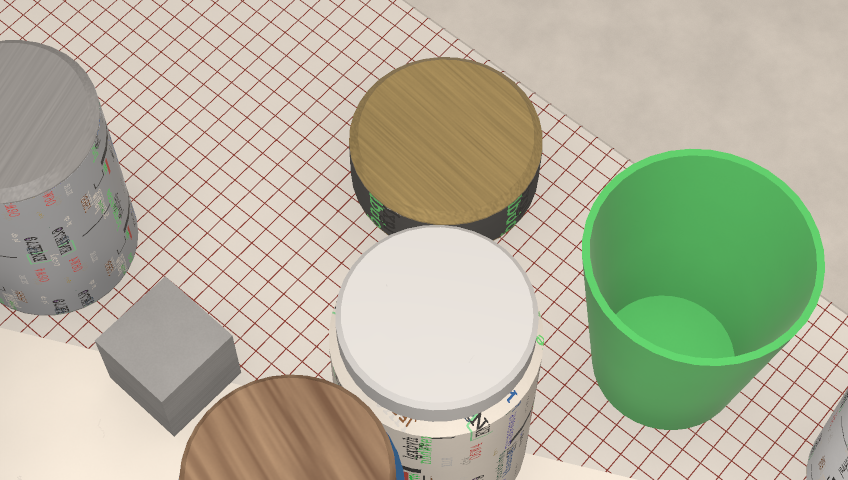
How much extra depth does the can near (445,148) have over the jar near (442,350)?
14.6 centimeters.

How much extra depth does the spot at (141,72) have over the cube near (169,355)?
10.9 centimeters.

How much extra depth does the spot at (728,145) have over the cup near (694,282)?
88.8 centimeters.

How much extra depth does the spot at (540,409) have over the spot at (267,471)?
15.7 centimeters.

